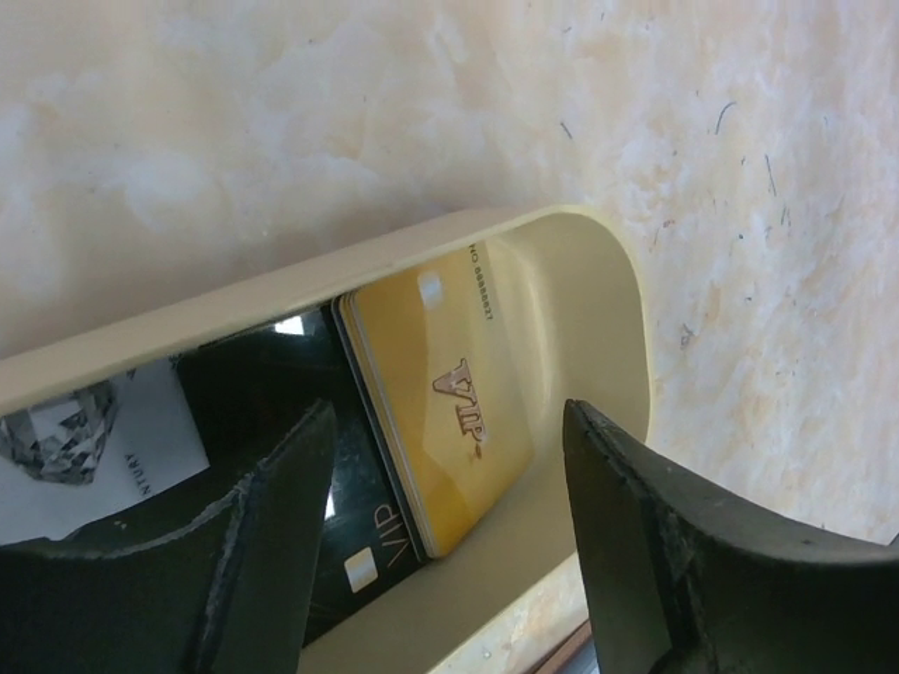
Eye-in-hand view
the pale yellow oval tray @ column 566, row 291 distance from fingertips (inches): 2.9
